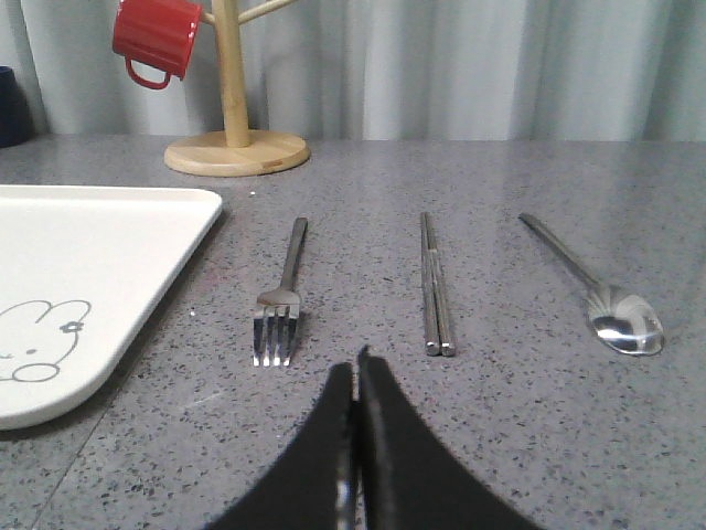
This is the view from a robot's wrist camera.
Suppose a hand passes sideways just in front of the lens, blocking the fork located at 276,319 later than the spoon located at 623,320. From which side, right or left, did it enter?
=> right
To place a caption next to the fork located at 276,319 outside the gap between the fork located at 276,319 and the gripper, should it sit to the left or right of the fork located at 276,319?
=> left
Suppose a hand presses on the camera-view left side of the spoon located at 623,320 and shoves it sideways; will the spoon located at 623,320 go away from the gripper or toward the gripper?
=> away from the gripper
